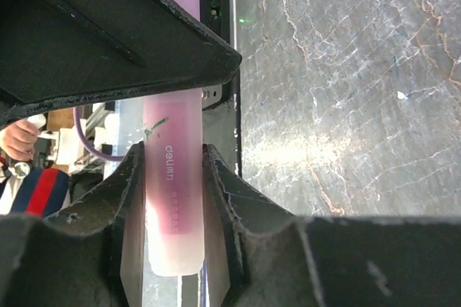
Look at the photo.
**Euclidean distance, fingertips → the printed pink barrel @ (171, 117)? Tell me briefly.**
The separation between the fingertips and the printed pink barrel @ (171, 117) measures 0.9 in.

